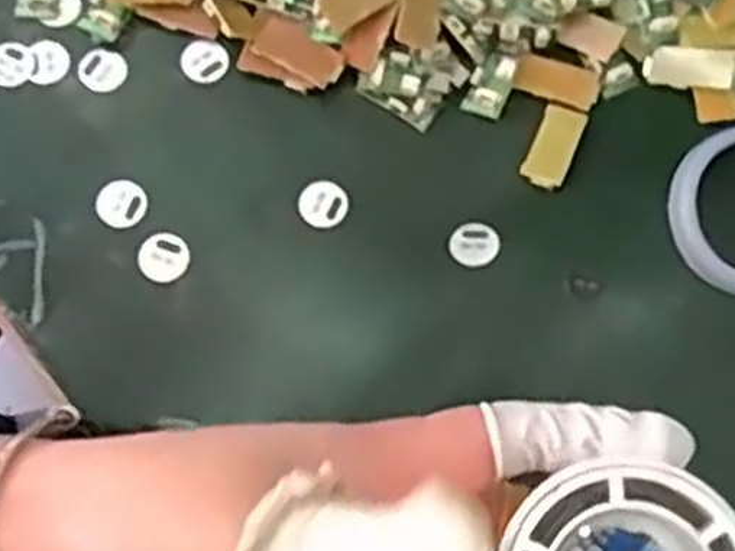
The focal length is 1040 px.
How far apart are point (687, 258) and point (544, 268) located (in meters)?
0.050

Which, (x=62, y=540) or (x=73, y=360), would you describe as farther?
(x=73, y=360)

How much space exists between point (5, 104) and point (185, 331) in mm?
108

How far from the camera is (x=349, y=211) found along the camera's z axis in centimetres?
36.7

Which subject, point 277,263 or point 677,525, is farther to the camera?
point 277,263

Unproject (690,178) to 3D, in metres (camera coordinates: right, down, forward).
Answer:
(0.112, -0.033, 0.354)

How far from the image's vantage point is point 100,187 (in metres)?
0.368

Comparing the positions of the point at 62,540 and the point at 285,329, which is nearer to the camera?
the point at 62,540

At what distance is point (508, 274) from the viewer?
0.355 metres

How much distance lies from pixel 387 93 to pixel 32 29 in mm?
132

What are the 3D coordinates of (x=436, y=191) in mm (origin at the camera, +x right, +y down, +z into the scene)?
(24, -30, 367)

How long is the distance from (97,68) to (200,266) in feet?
0.282

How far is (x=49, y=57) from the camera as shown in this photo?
0.383 m

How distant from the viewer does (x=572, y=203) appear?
362 mm

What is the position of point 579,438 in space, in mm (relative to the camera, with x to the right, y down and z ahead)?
(54, 41, 262)

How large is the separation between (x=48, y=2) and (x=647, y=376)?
25.5 cm

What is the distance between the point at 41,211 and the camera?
0.362 meters

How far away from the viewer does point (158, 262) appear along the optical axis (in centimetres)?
36.0

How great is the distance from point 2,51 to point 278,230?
12.1 centimetres

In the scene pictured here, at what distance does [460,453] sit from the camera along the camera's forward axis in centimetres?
26.2

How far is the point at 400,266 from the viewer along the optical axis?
35.8 centimetres
